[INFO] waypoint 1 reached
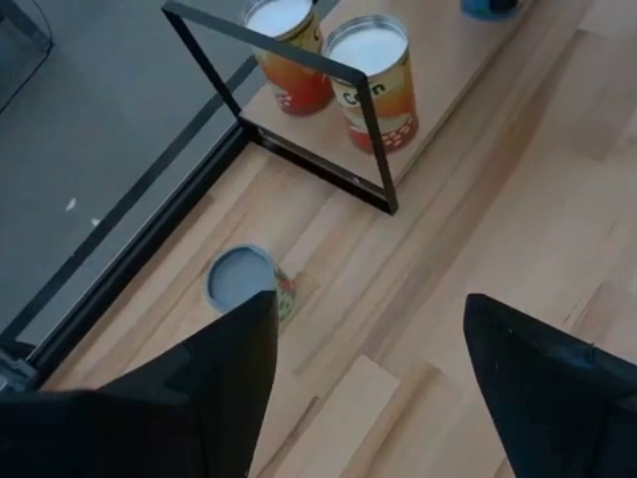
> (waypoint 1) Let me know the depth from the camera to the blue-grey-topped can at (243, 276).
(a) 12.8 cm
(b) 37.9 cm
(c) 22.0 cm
(b) 37.9 cm
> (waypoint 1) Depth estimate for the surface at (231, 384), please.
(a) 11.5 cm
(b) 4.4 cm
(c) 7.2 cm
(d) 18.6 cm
(c) 7.2 cm
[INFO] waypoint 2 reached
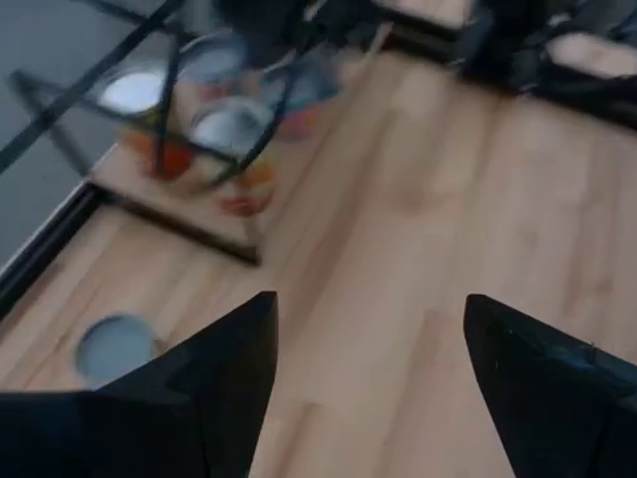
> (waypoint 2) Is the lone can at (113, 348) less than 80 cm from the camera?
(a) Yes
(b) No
(a) Yes
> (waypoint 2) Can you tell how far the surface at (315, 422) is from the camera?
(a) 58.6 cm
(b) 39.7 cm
(b) 39.7 cm
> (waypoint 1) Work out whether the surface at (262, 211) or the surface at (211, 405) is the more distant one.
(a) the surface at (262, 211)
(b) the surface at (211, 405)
(a) the surface at (262, 211)
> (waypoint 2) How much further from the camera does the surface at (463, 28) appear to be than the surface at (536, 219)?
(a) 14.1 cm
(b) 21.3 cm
(a) 14.1 cm
